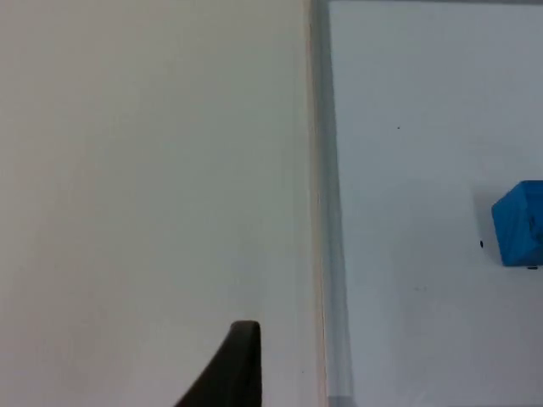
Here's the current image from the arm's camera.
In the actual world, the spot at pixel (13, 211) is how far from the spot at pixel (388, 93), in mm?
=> Approx. 312 millimeters
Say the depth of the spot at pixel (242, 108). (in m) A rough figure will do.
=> Approx. 0.43 meters
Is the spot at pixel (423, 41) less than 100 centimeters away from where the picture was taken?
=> Yes
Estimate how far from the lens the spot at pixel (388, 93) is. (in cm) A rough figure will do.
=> Approx. 45 centimeters
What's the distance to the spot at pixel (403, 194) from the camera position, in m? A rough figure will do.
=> Approx. 0.41 meters
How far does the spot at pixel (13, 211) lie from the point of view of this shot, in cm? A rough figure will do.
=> Approx. 38 centimeters
